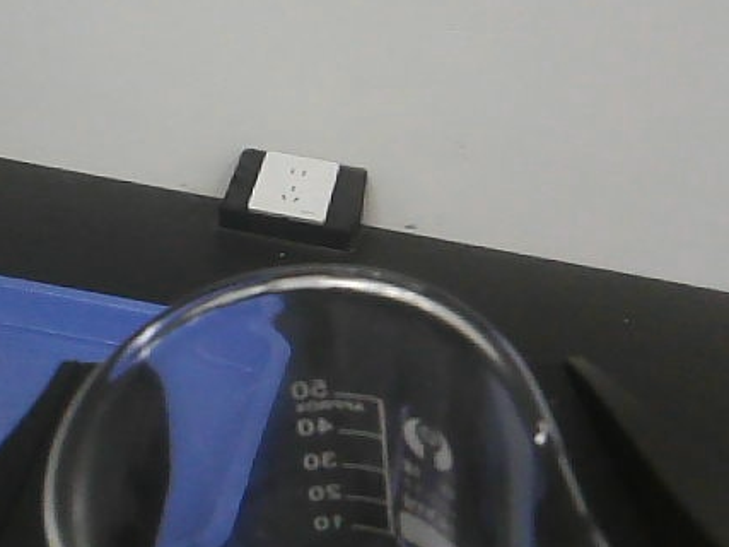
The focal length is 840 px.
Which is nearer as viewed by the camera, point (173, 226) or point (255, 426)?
point (255, 426)

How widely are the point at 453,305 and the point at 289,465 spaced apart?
0.036m

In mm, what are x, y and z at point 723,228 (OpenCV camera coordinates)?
(385, -50, 933)

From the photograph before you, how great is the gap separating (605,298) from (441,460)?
80.6cm

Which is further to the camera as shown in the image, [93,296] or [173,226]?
[173,226]

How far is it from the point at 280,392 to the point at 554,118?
0.836m

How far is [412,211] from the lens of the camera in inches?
38.51

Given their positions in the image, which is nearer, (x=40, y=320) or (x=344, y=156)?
(x=40, y=320)

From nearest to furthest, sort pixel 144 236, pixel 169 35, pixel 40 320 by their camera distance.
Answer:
pixel 40 320 < pixel 144 236 < pixel 169 35

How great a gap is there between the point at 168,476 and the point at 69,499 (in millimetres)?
26

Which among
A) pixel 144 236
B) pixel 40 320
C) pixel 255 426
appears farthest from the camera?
pixel 144 236

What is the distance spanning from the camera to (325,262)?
0.873 meters

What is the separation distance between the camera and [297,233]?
90.7cm

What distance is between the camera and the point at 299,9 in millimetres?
905

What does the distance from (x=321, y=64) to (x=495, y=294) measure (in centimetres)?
31.9

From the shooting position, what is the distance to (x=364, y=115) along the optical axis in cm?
94.1

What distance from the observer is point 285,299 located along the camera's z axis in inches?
4.74

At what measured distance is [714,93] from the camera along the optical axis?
2.888 ft

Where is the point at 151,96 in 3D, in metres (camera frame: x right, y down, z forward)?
(-0.251, -0.208, 0.969)

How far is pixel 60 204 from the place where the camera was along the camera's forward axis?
91.2cm

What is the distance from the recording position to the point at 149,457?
0.372 ft

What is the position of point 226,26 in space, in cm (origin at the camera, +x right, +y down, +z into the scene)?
(-15.5, -27.8, 92.4)

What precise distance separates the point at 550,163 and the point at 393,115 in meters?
0.180
